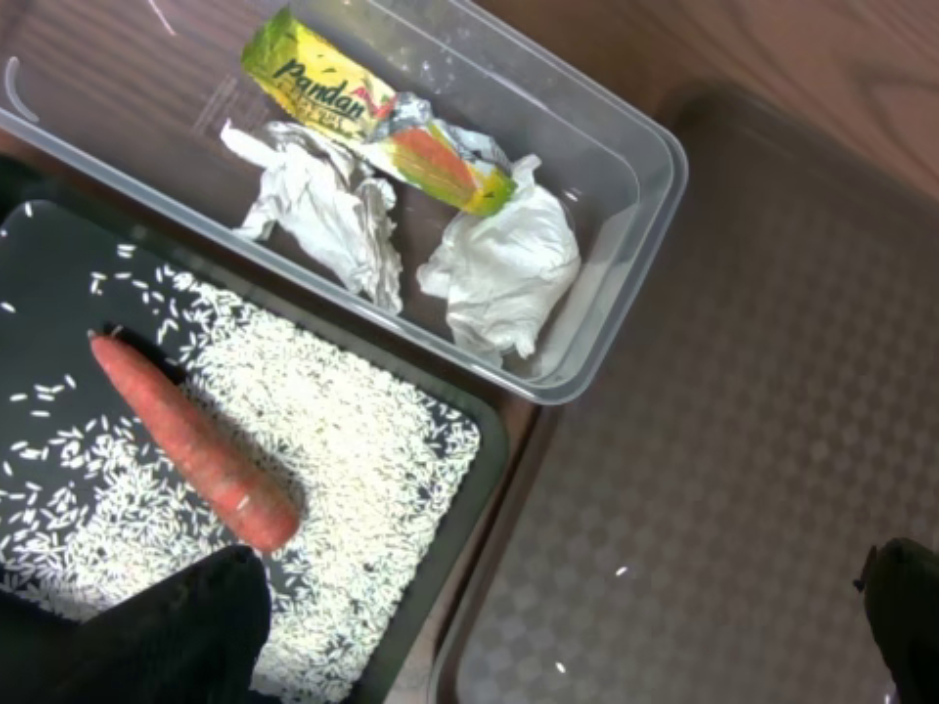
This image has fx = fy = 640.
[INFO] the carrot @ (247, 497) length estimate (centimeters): 13
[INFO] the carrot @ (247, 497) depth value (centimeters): 29
